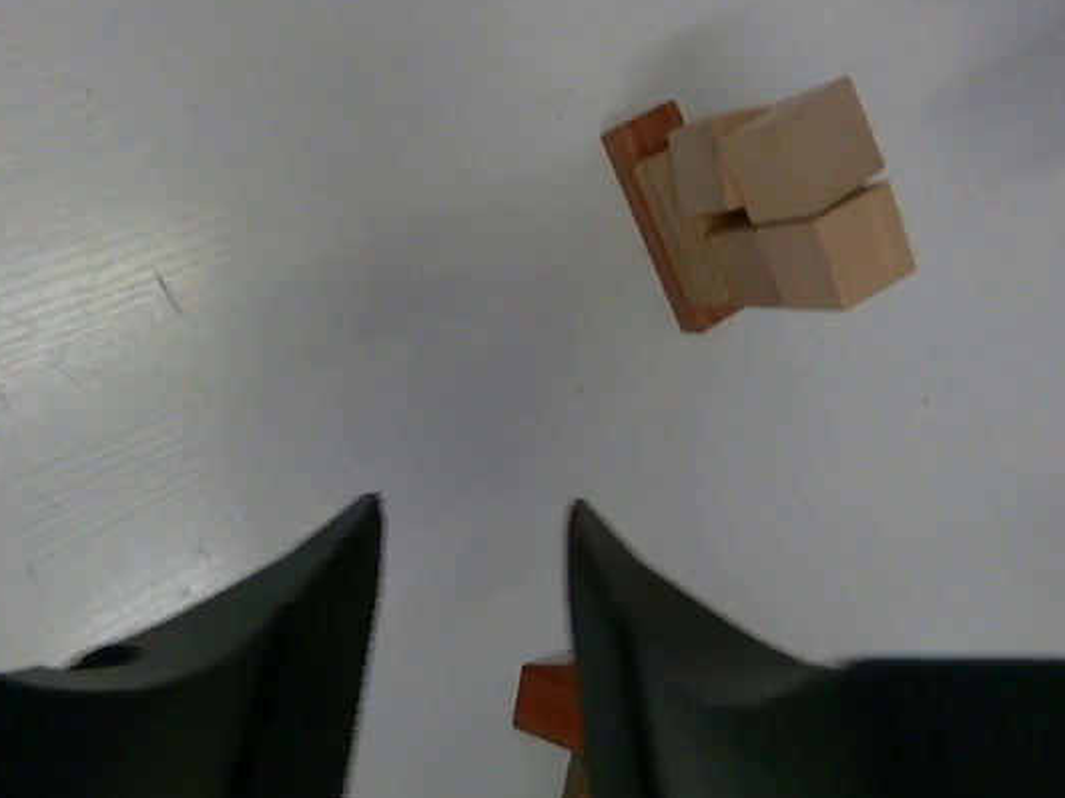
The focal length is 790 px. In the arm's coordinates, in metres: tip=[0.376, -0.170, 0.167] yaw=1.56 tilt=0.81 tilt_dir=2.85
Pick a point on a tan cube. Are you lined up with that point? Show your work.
Tan cube: pixel (839, 257)
Spot straight below the gripper: (369, 414)
Gap right in the image ≈ 0.125 m
Gap up in the image ≈ 0.055 m
Image right, in the arm's axes = (cos(yaw), sin(yaw)) = (cos(1.56), sin(1.56)) = (0.011, 1.000)
Image up, in the arm's axes = (-sin(yaw), cos(yaw)) = (-1.000, 0.011)
Move = gap right × image right + gap up × image up = 0.125 × (0.011, 1.000) + 0.055 × (-1.000, 0.011) = (-0.054, 0.126) m
New position = tip + move = (0.376, -0.170) + (-0.054, 0.126) = (0.322, -0.044) m
Distance to move = √((-0.054)² + 0.126²) = 0.137 m
Lined up (within 0.02 m)? 0.137 ≥ 0.02, so no
